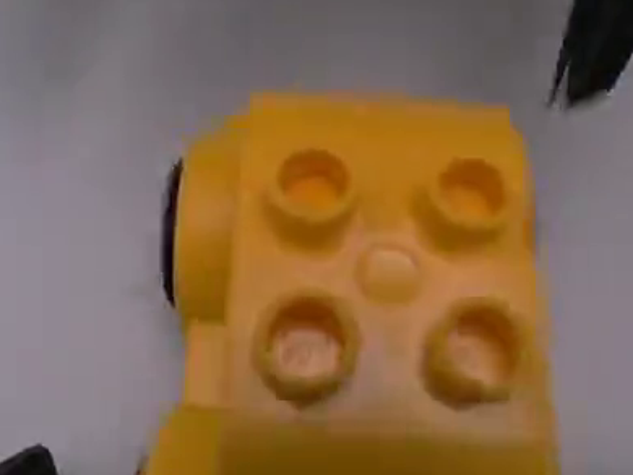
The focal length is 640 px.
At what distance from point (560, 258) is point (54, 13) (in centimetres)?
12.7

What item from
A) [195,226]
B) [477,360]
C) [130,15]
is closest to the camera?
[477,360]

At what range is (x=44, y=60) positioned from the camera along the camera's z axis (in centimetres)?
14.6

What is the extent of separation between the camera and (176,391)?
0.382ft

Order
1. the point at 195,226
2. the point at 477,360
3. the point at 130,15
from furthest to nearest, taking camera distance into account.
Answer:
1. the point at 130,15
2. the point at 195,226
3. the point at 477,360

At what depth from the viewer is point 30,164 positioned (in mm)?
135

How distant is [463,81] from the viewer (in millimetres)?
151

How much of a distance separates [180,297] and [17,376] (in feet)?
0.131

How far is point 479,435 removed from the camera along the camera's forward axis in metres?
0.068

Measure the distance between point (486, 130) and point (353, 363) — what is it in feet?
0.113

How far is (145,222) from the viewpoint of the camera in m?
0.130

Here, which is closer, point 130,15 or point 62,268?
point 62,268

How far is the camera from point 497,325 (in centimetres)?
7.0

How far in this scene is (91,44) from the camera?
14.8 cm

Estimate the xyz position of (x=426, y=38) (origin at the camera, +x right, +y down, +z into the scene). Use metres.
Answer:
(0.027, -0.049, 0.156)

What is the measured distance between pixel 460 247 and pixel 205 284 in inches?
1.62

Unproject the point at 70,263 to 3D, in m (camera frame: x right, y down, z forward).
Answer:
(-0.047, 0.005, 0.126)

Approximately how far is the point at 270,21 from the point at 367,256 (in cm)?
9.9

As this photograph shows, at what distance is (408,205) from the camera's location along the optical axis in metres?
0.075

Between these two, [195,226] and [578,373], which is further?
[578,373]

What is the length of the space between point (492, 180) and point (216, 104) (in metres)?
0.084

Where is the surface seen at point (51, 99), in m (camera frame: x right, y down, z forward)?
(-0.057, -0.030, 0.141)

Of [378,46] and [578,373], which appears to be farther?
[378,46]
